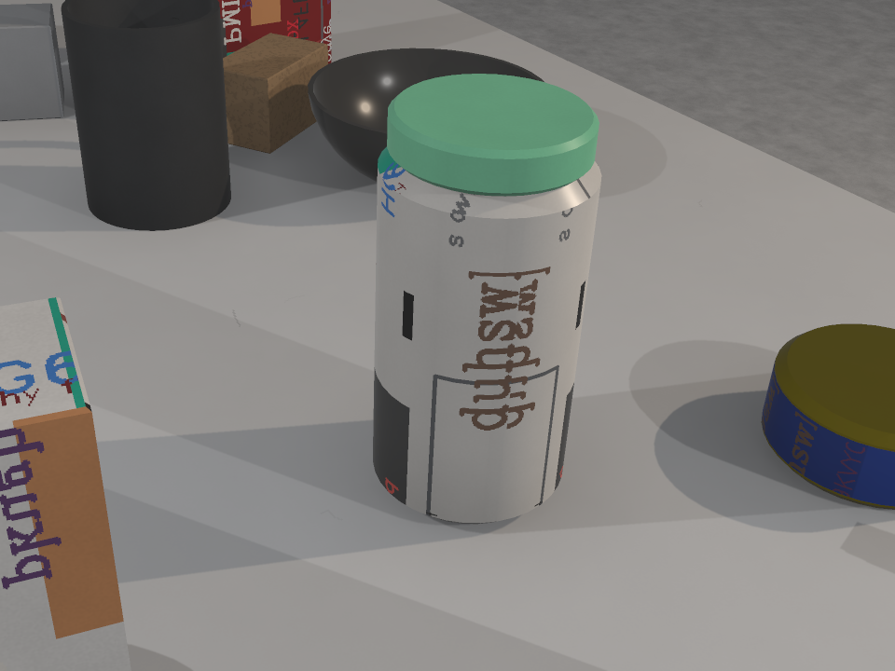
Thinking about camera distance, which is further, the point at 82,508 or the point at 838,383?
the point at 838,383

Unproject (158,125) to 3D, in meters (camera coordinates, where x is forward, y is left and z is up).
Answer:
(0.560, 0.142, 0.103)

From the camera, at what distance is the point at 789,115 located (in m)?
2.902

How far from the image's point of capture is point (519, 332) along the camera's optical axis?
36.5 cm

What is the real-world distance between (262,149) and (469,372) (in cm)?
34.9

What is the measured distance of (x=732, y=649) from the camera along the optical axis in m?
0.371

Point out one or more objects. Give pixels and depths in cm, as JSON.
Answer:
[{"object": "box", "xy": [270, 90], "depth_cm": 65.7}]

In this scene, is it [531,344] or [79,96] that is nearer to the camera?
[531,344]

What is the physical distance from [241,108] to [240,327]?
0.657 ft

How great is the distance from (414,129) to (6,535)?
189 millimetres

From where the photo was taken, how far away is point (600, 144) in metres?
0.712

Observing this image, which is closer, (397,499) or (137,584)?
(137,584)

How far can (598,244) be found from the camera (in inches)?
23.67

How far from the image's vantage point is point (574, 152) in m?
0.343

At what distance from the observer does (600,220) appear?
24.60 inches

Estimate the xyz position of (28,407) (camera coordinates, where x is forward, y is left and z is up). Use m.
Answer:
(0.189, 0.069, -0.012)

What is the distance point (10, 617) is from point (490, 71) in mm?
538

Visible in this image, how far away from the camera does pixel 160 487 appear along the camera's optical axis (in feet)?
1.390
